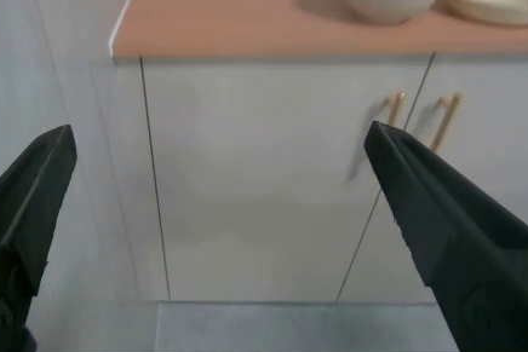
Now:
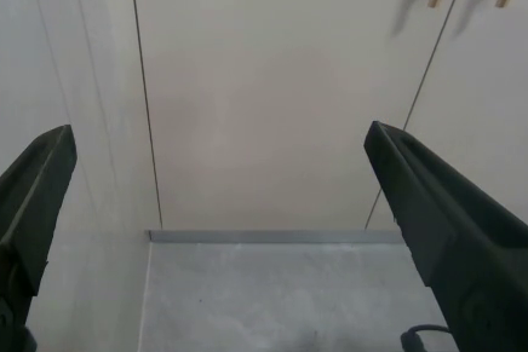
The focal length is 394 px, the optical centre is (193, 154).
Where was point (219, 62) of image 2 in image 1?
[217, 201]
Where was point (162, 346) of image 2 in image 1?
out of view
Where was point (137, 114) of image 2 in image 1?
[153, 226]
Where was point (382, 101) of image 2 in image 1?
[343, 223]
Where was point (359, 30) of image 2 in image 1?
[322, 184]
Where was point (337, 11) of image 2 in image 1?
[305, 173]
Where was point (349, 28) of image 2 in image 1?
[315, 182]
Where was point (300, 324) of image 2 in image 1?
out of view
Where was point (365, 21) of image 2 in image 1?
[326, 178]
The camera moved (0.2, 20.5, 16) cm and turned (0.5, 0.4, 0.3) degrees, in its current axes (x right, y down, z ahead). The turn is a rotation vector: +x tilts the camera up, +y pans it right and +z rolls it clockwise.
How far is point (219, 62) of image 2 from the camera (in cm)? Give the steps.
Match in image 1: (217, 201)
Lens distortion: small
With the camera's turn undone = (217, 201) rotated by (-0.5, -0.4, -0.3) degrees = (215, 204)
Shift in y = 204 - 62 = 142 px
Pixels from centre = 204 - 154 = 50 px
Depth = (focal length * move down - pixels from centre * move ahead) / shift = (394 * 20.5 - 50 * 16) / 142 = (8077 - 800) / 142 = 7277 / 142 = 51.2 cm
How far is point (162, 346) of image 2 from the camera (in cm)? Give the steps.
Match in image 1: out of view, so can't triangulate
Depth ~ 71.4 cm
